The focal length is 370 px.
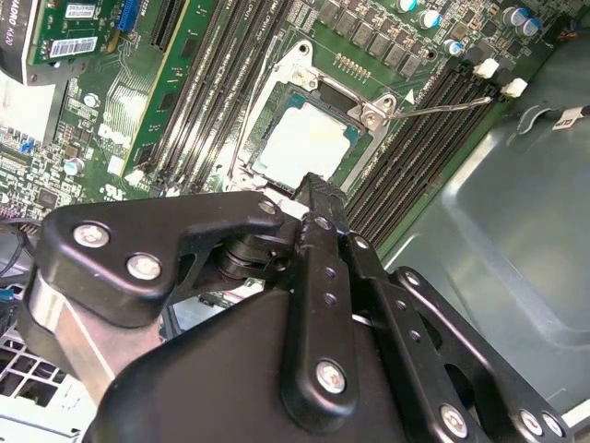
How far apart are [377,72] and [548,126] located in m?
0.091

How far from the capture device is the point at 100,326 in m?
0.064

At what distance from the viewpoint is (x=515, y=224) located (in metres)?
0.175

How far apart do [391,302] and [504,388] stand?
3.3 cm

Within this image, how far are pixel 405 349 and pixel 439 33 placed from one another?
17.8 cm

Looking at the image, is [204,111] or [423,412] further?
[204,111]

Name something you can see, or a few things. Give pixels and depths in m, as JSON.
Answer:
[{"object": "socket", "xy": [442, 103], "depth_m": 0.208}]

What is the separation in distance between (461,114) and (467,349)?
15.4 cm

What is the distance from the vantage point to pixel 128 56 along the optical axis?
0.646 ft

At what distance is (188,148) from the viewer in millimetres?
220

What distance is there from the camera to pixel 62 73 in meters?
0.162

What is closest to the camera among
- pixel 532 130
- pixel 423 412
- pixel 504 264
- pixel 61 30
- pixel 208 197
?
pixel 423 412

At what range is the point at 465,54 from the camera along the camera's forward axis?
185 millimetres

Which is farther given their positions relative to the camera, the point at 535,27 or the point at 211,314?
the point at 211,314

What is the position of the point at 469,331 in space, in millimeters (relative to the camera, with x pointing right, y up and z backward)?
(51, -32, -105)

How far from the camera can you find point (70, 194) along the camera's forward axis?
0.778 ft

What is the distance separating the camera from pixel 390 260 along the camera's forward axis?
10.05 inches

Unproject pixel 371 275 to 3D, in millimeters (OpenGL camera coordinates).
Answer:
(24, -17, -113)
